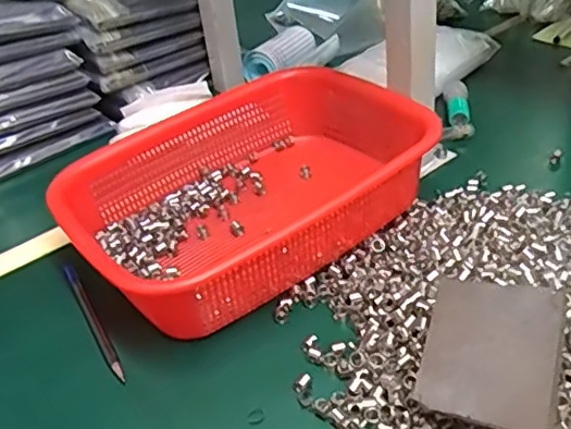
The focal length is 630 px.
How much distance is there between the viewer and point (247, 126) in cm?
61.6

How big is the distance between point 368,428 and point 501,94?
48.9 centimetres

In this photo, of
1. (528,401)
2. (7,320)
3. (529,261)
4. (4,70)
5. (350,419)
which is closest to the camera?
(528,401)

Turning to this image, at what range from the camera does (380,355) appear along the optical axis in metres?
0.402

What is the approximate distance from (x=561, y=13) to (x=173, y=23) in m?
0.522

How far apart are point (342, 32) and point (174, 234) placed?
1.535 feet

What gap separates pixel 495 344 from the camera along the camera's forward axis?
13.44 inches

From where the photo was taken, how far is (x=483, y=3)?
93.1 cm

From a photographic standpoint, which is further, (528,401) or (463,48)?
(463,48)

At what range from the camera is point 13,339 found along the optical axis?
1.544ft

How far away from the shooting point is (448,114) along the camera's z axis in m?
0.657

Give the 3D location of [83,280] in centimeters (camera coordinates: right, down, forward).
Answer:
(-16.3, 5.3, 50.6)

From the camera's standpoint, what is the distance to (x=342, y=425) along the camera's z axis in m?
0.372

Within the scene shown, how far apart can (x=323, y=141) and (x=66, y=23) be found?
326 millimetres

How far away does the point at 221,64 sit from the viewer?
811 mm

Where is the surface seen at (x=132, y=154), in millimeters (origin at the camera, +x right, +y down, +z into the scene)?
(-136, -53, 557)

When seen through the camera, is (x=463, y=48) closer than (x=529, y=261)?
No

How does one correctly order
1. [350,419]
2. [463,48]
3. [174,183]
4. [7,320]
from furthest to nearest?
[463,48] > [174,183] > [7,320] > [350,419]

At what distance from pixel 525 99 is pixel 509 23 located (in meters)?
0.221

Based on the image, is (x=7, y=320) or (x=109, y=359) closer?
(x=109, y=359)

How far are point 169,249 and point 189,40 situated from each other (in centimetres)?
35.9

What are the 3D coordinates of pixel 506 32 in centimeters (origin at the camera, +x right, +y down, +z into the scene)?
(30.9, -25.5, 88.5)

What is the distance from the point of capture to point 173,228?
0.534 metres
